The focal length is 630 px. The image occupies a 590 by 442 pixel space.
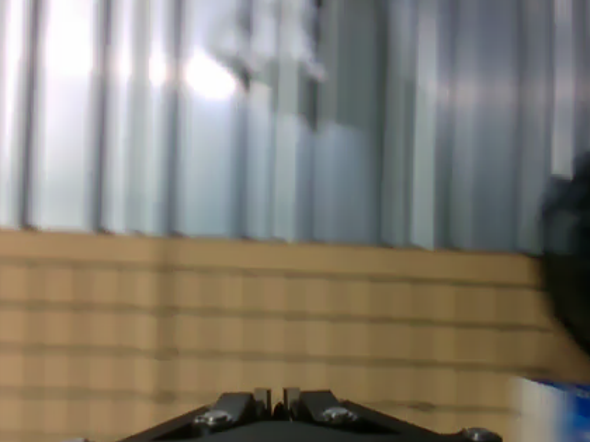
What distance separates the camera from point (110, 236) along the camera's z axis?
0.319 metres

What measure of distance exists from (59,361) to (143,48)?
0.164m

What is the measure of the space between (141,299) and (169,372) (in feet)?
0.127

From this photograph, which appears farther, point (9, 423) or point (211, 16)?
point (211, 16)

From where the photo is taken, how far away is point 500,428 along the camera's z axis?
320mm

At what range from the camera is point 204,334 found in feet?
1.037

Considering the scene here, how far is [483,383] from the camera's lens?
32.1 cm

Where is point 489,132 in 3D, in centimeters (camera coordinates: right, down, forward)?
(10.2, -4.7, 33.6)

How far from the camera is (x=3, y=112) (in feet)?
1.061

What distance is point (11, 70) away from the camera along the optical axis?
1.067 feet

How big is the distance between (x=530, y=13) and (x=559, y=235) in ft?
0.390

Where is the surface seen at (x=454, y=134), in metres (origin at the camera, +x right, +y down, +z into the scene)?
(0.084, -0.046, 0.335)

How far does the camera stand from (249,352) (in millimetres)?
316

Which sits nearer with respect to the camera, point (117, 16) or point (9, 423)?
point (9, 423)

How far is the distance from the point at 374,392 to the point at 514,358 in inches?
2.89

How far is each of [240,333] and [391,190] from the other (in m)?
0.107

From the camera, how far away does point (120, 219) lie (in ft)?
1.059

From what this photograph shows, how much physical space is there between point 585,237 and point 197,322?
19.8cm

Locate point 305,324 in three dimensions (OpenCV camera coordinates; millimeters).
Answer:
(5, 52, 319)

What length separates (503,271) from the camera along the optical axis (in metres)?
0.328
